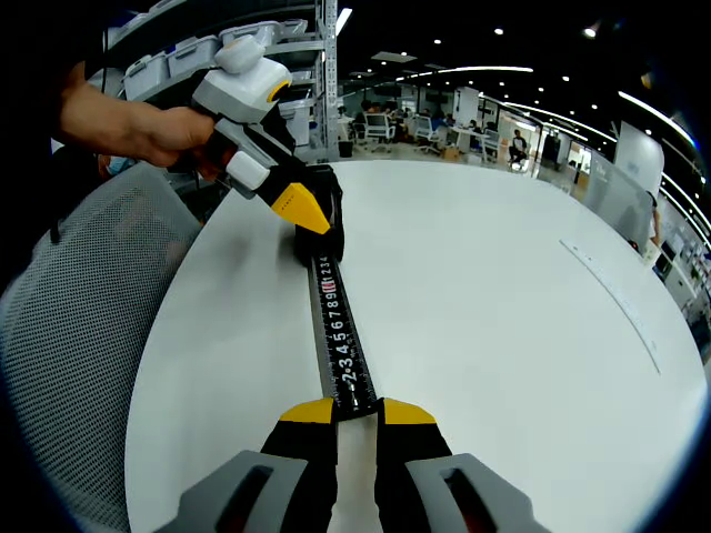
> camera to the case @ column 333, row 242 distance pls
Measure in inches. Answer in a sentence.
Measured from the camera, the case @ column 333, row 242 is 8.5in away.
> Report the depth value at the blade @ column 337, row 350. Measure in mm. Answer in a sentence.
Looking through the camera, the blade @ column 337, row 350 is about 136mm away.
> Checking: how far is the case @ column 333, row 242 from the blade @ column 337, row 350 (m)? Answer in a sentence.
As the crow flies, the case @ column 333, row 242 to the blade @ column 337, row 350 is 0.112m.
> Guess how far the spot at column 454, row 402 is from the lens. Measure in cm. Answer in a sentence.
The spot at column 454, row 402 has a depth from the camera of 12.7cm.
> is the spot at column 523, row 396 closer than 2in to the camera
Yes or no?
no
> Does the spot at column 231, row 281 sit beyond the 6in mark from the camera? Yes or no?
yes
